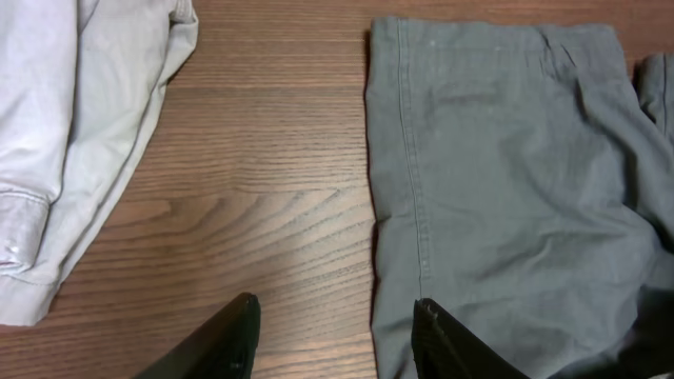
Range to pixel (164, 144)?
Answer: 10.4 inches
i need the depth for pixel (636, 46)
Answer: 15.0 inches
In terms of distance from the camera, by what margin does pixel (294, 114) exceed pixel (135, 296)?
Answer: 1.7 inches
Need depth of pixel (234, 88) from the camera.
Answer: 11.1 inches
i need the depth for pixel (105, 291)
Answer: 9.6 inches
